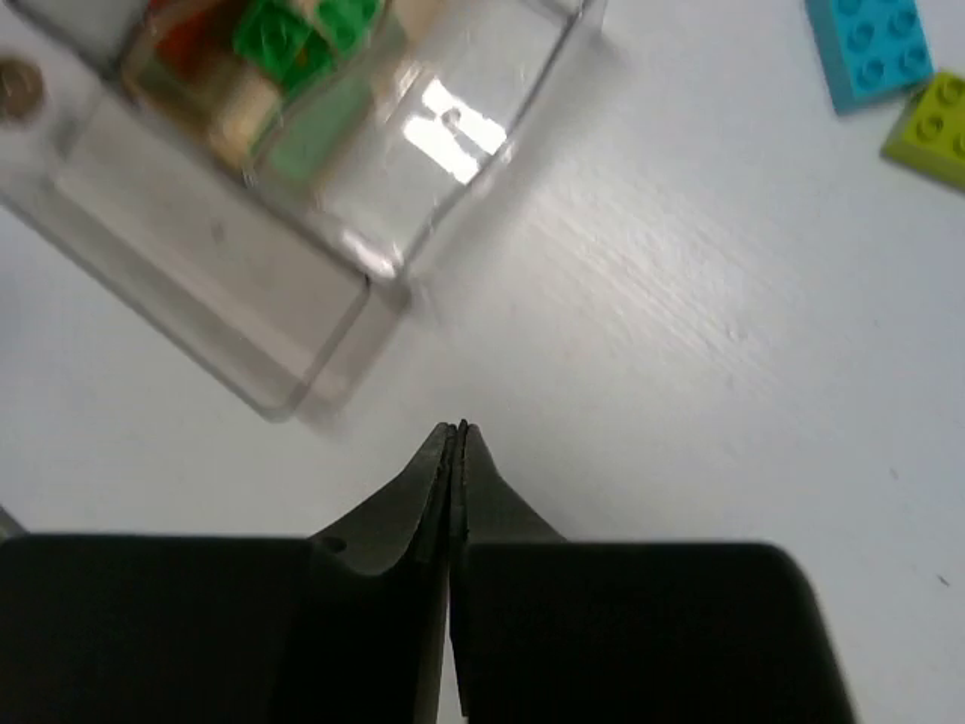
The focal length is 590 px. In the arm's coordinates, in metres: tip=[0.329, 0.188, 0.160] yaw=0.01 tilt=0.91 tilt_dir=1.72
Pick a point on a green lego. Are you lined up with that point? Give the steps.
Green lego: at (926, 142)
Spot straight below the gripper: (521, 407)
Offset right in the image ≈ 0.171 m
Offset up in the image ≈ 0.115 m
Image right, in the arm's axes = (cos(yaw), sin(yaw)) = (cos(0.01), sin(0.01)) = (1.000, 0.010)
Image up, in the arm's axes = (-sin(yaw), cos(yaw)) = (-0.010, 1.000)
Move = offset right × image right + offset up × image up = 0.171 × (1.000, 0.010) + 0.115 × (-0.010, 1.000) = (0.170, 0.117) m
Target = tip + move = (0.329, 0.188) + (0.170, 0.117) = (0.499, 0.305) m
Length of the move = √(0.170² + 0.117²) = 0.206 m
Lined up (within 0.02 m)? 0.206 ≥ 0.02, so no
